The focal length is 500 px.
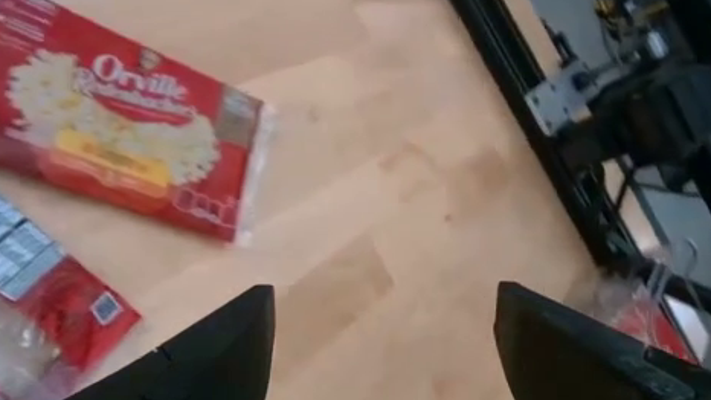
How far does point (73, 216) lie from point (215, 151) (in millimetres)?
90

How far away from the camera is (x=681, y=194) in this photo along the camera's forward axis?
30.73 inches

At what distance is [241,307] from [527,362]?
54 millimetres

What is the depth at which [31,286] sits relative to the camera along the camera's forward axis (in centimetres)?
22.8

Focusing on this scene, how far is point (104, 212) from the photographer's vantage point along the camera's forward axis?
0.271 meters

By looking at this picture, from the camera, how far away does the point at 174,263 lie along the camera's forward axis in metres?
0.286

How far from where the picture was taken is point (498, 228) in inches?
19.02

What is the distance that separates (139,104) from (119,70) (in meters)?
0.022

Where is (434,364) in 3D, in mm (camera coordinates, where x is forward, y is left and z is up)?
(381, -61, -128)

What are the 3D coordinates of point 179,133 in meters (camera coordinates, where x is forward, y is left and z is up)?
(0.299, 0.107, 0.040)

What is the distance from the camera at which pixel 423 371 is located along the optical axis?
372 mm

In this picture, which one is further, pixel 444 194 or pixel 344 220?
pixel 444 194

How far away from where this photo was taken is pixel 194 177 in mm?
298

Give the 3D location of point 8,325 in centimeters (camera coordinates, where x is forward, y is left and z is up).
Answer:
(21.6, 15.9, -5.7)

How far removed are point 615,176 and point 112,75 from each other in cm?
59.2

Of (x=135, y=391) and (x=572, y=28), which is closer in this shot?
(x=135, y=391)

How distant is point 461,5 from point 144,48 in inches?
14.68

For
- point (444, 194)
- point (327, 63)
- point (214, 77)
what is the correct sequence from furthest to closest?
point (444, 194)
point (327, 63)
point (214, 77)

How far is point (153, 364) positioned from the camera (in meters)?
0.067

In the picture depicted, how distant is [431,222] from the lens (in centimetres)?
42.8

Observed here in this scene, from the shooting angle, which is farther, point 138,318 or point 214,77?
point 214,77

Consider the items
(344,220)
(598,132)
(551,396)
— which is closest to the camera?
(551,396)

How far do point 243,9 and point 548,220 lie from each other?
0.376 metres
